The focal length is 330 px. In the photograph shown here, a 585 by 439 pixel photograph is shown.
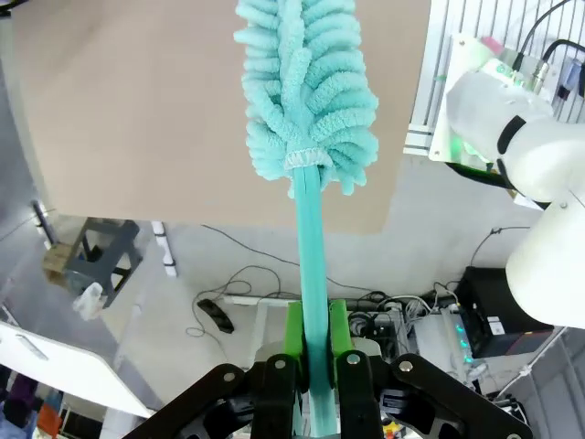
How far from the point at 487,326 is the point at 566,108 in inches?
52.04

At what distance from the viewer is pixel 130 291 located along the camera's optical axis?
206.5 cm

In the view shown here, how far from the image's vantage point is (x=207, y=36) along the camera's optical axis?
0.344 metres

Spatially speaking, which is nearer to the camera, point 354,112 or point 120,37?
point 354,112

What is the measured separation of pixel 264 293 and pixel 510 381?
2958mm

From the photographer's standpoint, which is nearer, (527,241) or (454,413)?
(454,413)

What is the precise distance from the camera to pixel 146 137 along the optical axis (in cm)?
42.9

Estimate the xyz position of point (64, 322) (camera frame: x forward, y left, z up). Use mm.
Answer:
(2357, 2057, -862)

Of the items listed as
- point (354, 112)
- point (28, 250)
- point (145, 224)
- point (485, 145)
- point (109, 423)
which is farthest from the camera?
point (109, 423)

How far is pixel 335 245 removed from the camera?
5.524 ft

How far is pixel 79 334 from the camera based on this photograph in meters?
2.474

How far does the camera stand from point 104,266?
145.3 cm

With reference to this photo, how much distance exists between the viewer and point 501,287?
1.629 m

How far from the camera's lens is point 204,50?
0.356 meters

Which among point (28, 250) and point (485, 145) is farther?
point (28, 250)

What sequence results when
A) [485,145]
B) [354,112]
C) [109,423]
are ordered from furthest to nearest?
[109,423]
[485,145]
[354,112]

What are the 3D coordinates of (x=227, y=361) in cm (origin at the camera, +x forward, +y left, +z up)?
(253.5, 56.5, -111.9)

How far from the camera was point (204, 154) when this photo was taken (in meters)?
0.445

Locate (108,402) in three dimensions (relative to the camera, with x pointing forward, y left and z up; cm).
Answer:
(123.1, 88.5, -83.7)

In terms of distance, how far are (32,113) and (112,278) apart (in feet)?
5.125

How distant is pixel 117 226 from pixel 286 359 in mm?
1844

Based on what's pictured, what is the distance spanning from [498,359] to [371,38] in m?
3.083

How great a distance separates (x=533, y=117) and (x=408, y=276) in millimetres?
1577
